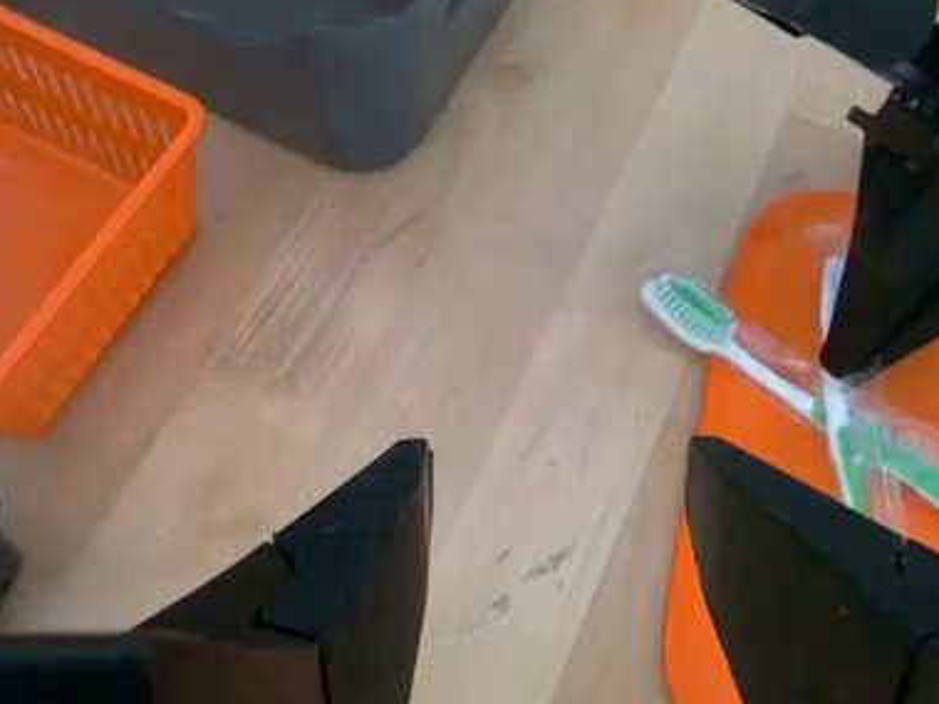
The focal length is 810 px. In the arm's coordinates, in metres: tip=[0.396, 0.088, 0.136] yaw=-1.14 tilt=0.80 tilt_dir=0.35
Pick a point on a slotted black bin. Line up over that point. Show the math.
Slotted black bin: at (305, 3)
Spot straight below the gripper: (480, 595)
Offset right in the picture ≈ -0.069 m
Offset up in the picture ≈ 0.220 m
Picture right, in the arm's axes = (cos(yaw), sin(yaw)) = (cos(-1.14), sin(-1.14)) = (0.418, -0.909)
Picture up, in the arm's axes = (-sin(yaw), cos(yaw)) = (0.909, 0.418)
Move = offset right · picture right + offset up · picture up = -0.069 · (0.418, -0.909) + 0.220 · (0.909, 0.418) = (0.171, 0.155) m
Target = tip + move = (0.396, 0.088) + (0.171, 0.155) = (0.567, 0.243) m
Distance to move = √(0.171² + 0.155²) = 0.231 m
Lined up already (within 0.02 m)? 0.231 ≥ 0.02, so no
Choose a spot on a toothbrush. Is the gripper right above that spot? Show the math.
Toothbrush: at (685, 303)
Spot straight below the gripper: (480, 595)
Offset right in the picture ≈ 0.067 m
Offset up in the picture ≈ 0.091 m
Picture right, in the arm's axes = (cos(yaw), sin(yaw)) = (cos(-1.14), sin(-1.14)) = (0.418, -0.909)
Picture up, in the arm's axes = (-sin(yaw), cos(yaw)) = (0.909, 0.418)
Move = offset right · picture right + offset up · picture up = 0.067 · (0.418, -0.909) + 0.091 · (0.909, 0.418) = (0.111, -0.023) m
Target = tip + move = (0.396, 0.088) + (0.111, -0.023) = (0.507, 0.065) m
Distance to move = √(0.111² + (-0.023)²) = 0.113 m
Lined up (within 0.02 m)? 0.113 ≥ 0.02, so no
